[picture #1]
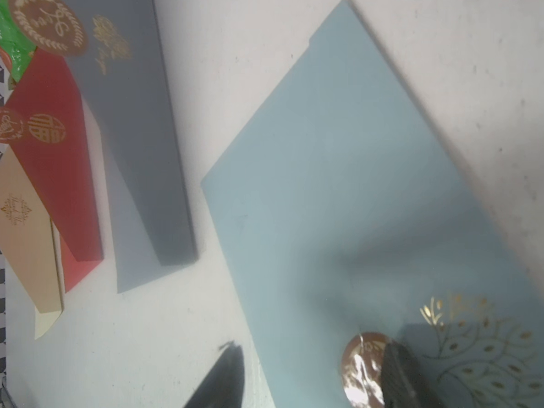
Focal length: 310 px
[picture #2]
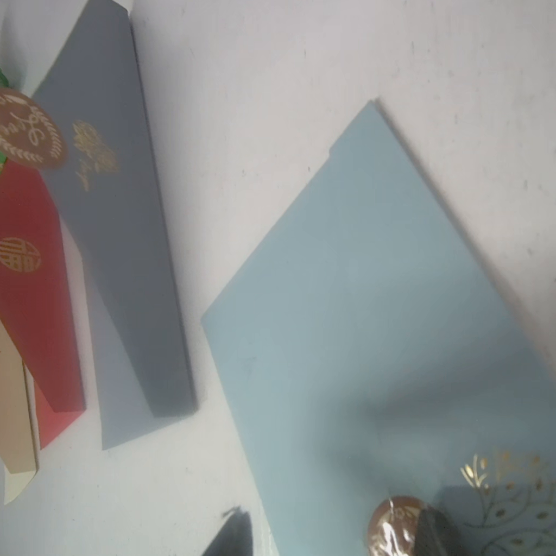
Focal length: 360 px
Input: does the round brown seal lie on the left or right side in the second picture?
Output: left
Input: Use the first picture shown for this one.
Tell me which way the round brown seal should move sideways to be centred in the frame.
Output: right
